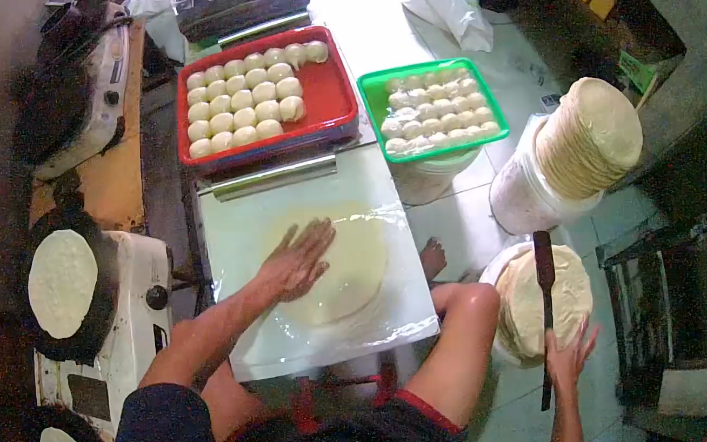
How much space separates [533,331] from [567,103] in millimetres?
506

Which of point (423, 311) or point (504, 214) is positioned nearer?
point (423, 311)

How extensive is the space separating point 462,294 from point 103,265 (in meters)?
0.711

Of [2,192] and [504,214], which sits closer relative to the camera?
[2,192]

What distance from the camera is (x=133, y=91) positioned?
0.768m

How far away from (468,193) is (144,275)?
104.9cm

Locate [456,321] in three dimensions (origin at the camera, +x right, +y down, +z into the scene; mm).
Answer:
(194, 183, 575)

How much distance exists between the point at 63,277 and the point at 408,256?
0.689 m

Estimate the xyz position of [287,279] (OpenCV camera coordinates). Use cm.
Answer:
(-11.3, 10.3, 56.8)

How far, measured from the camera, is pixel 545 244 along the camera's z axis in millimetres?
647

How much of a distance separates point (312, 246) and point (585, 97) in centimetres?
69.8

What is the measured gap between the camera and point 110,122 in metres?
0.685

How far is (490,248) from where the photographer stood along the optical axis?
1.115 metres

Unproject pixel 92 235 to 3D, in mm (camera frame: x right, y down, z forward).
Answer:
(-537, 35, 536)

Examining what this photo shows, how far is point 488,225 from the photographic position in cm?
113.0

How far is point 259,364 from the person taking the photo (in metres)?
0.565

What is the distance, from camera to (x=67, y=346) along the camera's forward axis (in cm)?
45.6

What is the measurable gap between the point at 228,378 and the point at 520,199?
2.982 feet

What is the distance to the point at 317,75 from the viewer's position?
2.141 feet

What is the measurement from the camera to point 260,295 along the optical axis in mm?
502
